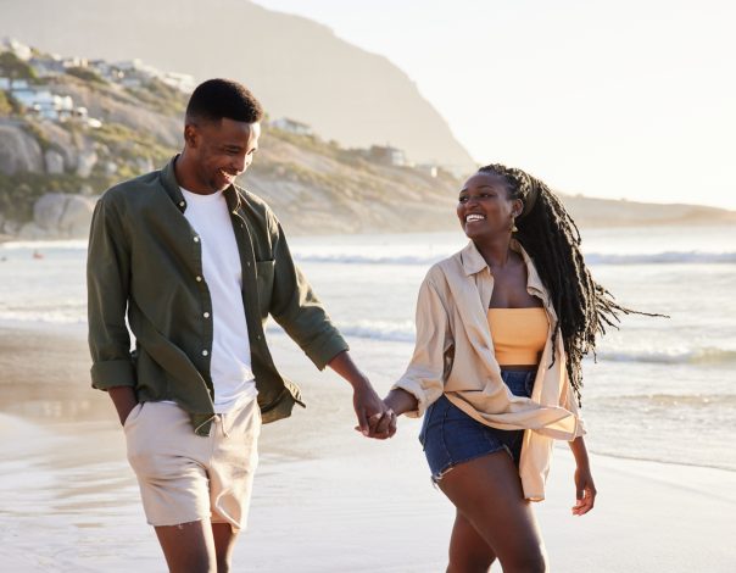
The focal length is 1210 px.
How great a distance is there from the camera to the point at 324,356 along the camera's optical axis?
11.9ft

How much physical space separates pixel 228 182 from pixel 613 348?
38.5ft

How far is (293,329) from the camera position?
12.1 feet

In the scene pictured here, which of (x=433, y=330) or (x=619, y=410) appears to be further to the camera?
(x=619, y=410)

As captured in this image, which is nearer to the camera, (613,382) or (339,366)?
(339,366)

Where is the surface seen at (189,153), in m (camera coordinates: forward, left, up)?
(3.47, 0.51, 0.38)

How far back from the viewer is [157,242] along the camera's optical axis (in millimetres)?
3404

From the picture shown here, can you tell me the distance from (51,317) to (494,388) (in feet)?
57.3

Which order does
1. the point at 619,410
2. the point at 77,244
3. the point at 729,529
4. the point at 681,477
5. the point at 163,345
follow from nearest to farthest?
the point at 163,345, the point at 729,529, the point at 681,477, the point at 619,410, the point at 77,244

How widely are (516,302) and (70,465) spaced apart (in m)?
4.38

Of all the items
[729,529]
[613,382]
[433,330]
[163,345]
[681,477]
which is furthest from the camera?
[613,382]

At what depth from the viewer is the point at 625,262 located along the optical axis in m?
41.5

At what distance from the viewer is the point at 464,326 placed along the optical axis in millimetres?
3932

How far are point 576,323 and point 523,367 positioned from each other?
30cm

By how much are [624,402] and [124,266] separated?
7.50 metres

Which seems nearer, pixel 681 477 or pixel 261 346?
pixel 261 346

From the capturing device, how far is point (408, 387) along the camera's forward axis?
388cm

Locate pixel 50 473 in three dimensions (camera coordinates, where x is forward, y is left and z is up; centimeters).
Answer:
(732, 192, -113)

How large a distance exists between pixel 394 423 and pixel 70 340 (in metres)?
13.2

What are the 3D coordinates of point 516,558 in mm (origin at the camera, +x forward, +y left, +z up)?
(3584, -438, -806)

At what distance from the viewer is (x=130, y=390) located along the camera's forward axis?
11.1 ft

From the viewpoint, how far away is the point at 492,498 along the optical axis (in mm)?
3701

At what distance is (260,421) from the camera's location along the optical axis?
11.9ft
